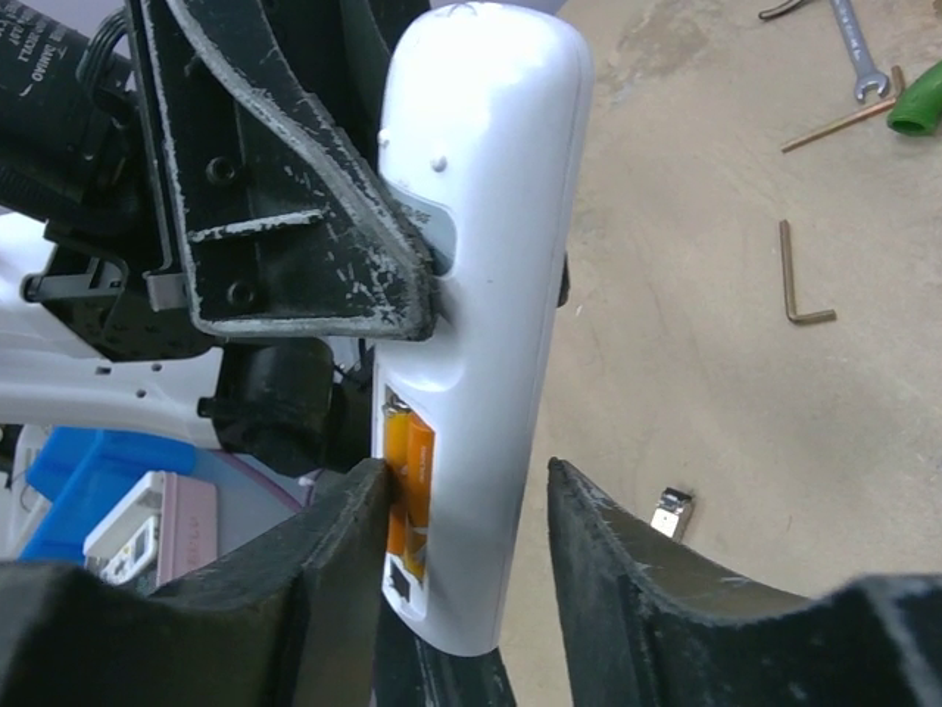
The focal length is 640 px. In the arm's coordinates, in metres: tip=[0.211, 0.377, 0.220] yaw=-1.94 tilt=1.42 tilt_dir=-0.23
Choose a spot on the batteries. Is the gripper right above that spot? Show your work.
Batteries: at (408, 486)
Where the gripper would land: (470, 475)
Gap right in the picture: about -0.003 m
Gap up in the picture: about -0.006 m
Picture right, in the arm's axes = (cos(yaw), sin(yaw)) = (cos(-1.94), sin(-1.94)) = (-0.361, -0.933)
Picture up, in the arm's axes = (-sin(yaw), cos(yaw)) = (0.933, -0.361)
Move = gap right * picture right + gap up * picture up = -0.003 * (-0.361, -0.933) + (-0.006) * (0.933, -0.361) = (-0.005, 0.005) m
Target = tip + move = (0.211, 0.377) + (-0.005, 0.005) = (0.206, 0.382) m
Length of the move = sqrt((-0.005)^2 + 0.005^2) = 0.007 m
Lined up (within 0.02 m)? 0.007 < 0.02, so yes
